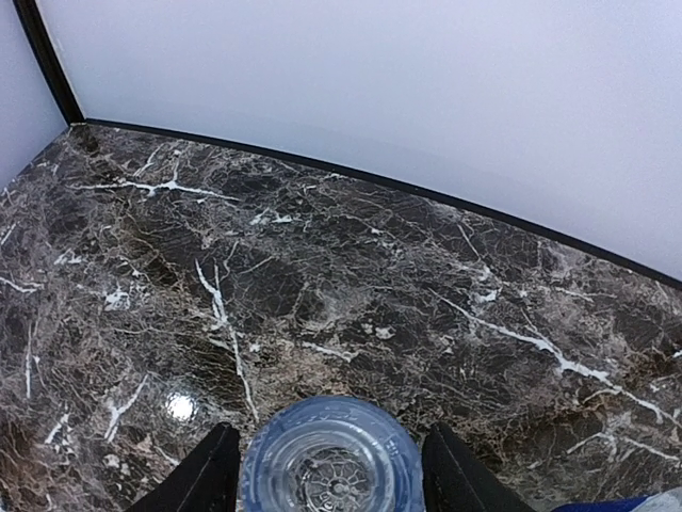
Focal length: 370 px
(1) The surface at (348, 102) and the surface at (394, 289): distance? Answer in centimetres. Reply in plain English.
Solution: Estimated: 20.7 centimeters.
(2) How far away from the viewer does the surface at (394, 289) sit? Answer in centimetres. Reply in plain English.
Solution: The surface at (394, 289) sits about 32.6 centimeters away.
(3) Work out how far the surface at (133, 107) is from the camera's viewpoint. Answer in centimetres. Reply in plain English.
Solution: It's about 51.2 centimeters away.
(4) Next, the distance between the surface at (528, 264) and the surface at (224, 336). Answer in centimetres. Reply in plain English.
Solution: The distance is about 30.4 centimeters.
(5) Which of the surface at (348, 102) and the surface at (224, 336) is at the front, depth-wise? Reply in plain English.
Solution: The surface at (224, 336) is in front.
(6) Give me the depth of the surface at (406, 257). Answer in centimetres. Reply in plain English.
Solution: Somewhere near 34.7 centimeters.
(7) Estimate, in the real 3D scene, the distance from the surface at (406, 257) to the surface at (133, 107). Answer in centimetres. Reply in plain English.
Solution: It's about 50.0 centimeters.
(8) Please verify whether the lens is less than 20 centimeters from the surface at (528, 264). Answer yes or no.
Solution: No.
